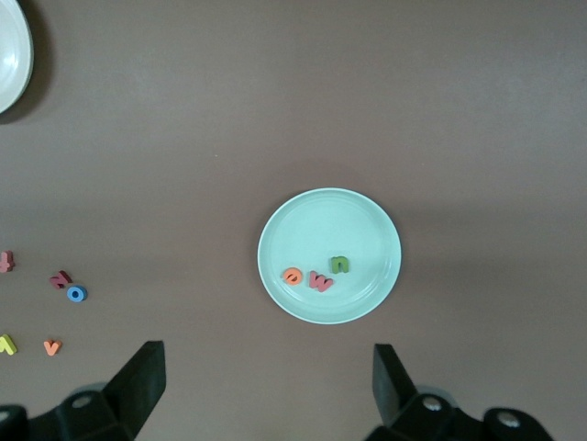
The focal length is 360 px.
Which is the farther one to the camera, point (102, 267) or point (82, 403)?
point (102, 267)

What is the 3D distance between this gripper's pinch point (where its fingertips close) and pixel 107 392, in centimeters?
7.1

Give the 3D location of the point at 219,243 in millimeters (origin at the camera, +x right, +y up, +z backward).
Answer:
(-110, -32, -516)

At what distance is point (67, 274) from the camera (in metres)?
0.535

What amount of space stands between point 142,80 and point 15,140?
20.4cm

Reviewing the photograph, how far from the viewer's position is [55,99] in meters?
0.477

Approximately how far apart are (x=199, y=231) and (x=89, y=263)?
0.179 m

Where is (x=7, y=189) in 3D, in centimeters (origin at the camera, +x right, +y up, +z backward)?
(-41.6, 4.7, -50.8)

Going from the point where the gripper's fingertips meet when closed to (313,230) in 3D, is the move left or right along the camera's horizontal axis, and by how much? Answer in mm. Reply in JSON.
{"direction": "right", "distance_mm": 35}

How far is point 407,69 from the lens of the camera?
1.488 ft

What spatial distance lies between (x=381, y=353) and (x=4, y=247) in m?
0.613

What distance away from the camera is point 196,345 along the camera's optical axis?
0.556 m

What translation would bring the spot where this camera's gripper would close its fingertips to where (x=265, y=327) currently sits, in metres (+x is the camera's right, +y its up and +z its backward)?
(-0.036, -0.102, -0.381)

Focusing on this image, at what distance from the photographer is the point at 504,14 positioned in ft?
1.429

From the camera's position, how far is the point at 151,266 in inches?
20.78

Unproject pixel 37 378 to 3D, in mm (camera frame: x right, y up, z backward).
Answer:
(-426, -257, -580)

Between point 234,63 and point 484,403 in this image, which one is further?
point 484,403

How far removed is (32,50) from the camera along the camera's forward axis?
448 millimetres

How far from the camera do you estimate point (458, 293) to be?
1.706 ft

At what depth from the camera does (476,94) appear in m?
0.457

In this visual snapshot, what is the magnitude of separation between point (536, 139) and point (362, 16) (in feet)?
0.916

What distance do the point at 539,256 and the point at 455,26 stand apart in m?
0.336

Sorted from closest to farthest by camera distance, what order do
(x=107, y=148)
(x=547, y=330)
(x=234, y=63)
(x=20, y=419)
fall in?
(x=20, y=419)
(x=234, y=63)
(x=107, y=148)
(x=547, y=330)

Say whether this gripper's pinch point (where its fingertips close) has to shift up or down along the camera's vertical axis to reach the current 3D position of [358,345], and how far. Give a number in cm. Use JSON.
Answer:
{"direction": "down", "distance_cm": 13.1}

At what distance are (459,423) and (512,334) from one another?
20.73 inches

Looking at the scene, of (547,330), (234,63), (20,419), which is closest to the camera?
(20,419)

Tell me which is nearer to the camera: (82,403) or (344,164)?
(82,403)
